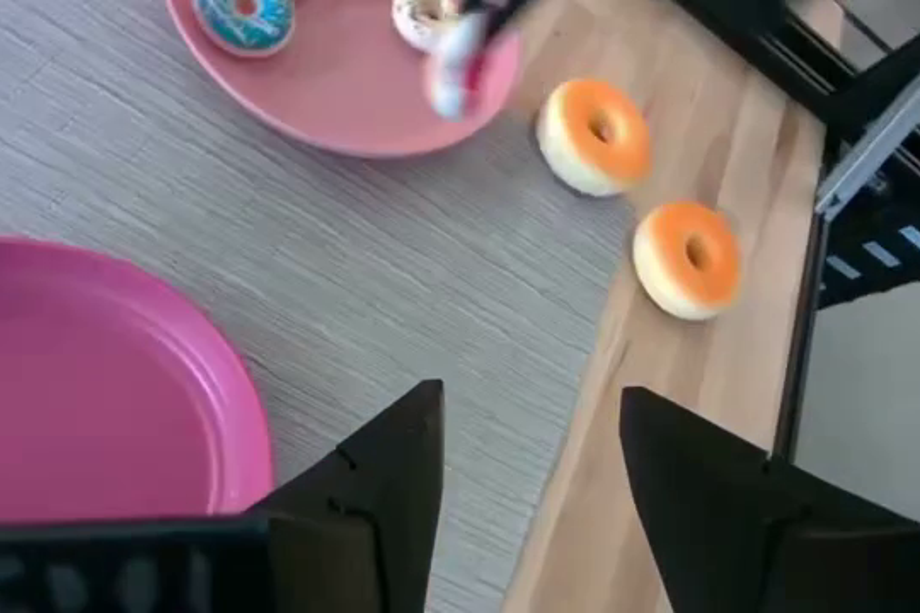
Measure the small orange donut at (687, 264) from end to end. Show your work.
Real size ≈ 8.4 cm
Edge pixels: (687, 203), (687, 319)
Size in the image = 319 − 203 = 116 px
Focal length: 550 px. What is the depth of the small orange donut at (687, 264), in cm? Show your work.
Distance from the camera = focal length × real size / size in the image = 550 × 8.4 / 116 = 39.8 cm
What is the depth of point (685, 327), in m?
0.412
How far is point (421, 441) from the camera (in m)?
0.086
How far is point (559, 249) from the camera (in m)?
0.382
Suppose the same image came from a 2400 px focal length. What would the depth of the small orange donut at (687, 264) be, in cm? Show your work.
Distance from the camera = focal length × real size / size in the image = 2400 × 8.4 / 116 = 173.8 cm
